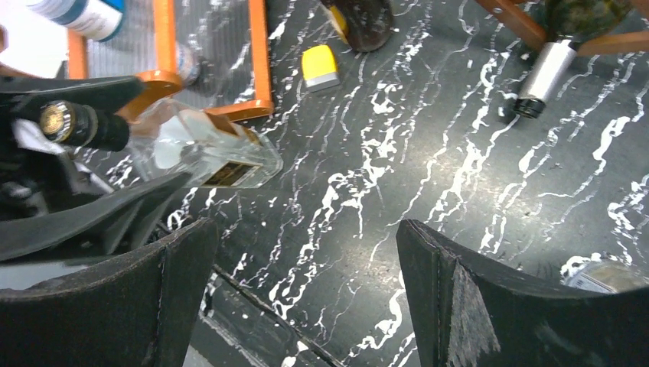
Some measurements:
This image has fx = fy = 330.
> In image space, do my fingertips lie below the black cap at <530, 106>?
yes
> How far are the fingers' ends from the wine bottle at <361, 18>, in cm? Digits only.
29.6
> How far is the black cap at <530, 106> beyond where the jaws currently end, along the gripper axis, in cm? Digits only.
18.9
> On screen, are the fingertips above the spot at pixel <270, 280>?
yes
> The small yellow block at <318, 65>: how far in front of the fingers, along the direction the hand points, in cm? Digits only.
31.8
